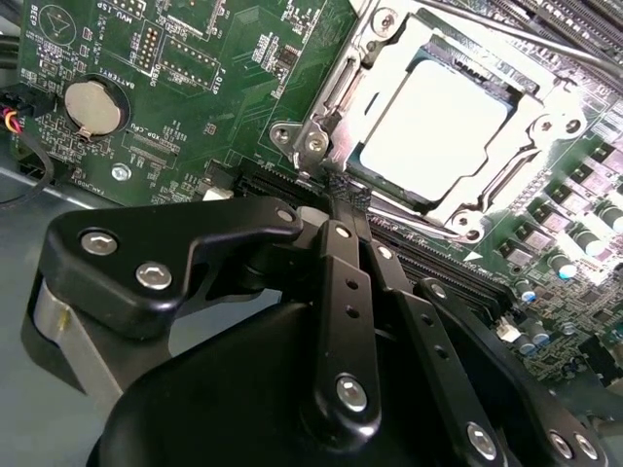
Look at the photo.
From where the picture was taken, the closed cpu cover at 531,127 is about 138 millimetres away.
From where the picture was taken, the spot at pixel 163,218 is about 87 millimetres away.
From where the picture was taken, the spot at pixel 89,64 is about 137 millimetres away.
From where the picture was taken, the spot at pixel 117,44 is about 133 millimetres away.
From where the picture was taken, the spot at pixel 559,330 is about 201 millimetres away.
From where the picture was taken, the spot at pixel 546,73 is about 132 millimetres away.
